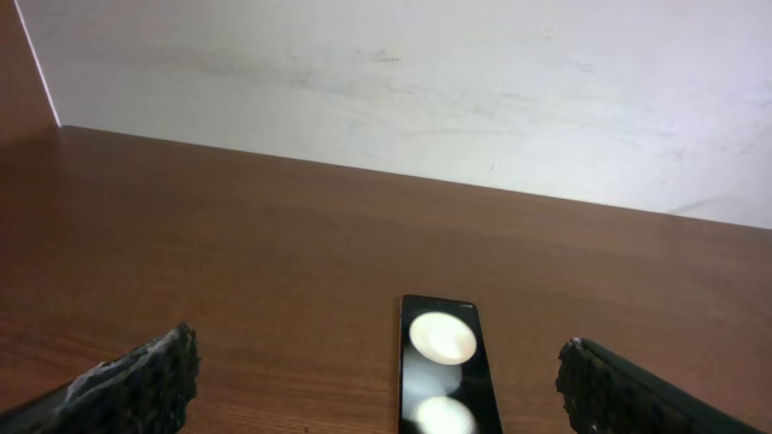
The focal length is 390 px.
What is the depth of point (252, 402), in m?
0.262
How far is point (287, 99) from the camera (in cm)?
58.6
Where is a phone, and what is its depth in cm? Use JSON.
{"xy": [446, 381], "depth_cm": 28.9}
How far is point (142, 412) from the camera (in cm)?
7.6
